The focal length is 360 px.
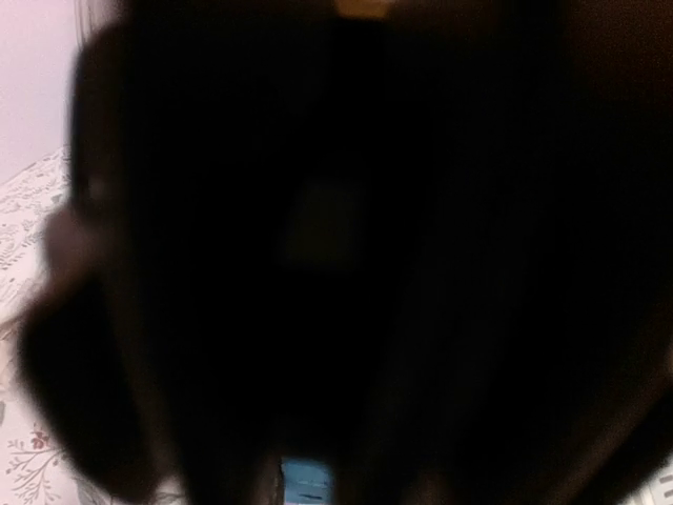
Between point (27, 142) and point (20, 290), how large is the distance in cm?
44.8

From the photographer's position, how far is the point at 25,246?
12.26 inches

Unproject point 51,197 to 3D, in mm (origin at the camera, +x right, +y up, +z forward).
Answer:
(-413, 73, 410)

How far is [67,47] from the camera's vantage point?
532 mm

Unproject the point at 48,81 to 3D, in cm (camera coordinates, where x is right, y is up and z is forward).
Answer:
(-57.3, 33.4, 51.2)

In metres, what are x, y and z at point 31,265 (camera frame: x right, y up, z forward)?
(-0.320, -0.019, 0.287)

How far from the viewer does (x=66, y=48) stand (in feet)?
1.74

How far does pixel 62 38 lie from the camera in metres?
0.51

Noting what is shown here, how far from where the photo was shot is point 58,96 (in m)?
0.55

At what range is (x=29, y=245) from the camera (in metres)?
0.31

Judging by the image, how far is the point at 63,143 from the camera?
1.969 feet

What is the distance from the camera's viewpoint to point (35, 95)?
0.49 metres

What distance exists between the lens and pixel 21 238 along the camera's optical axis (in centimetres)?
32.5
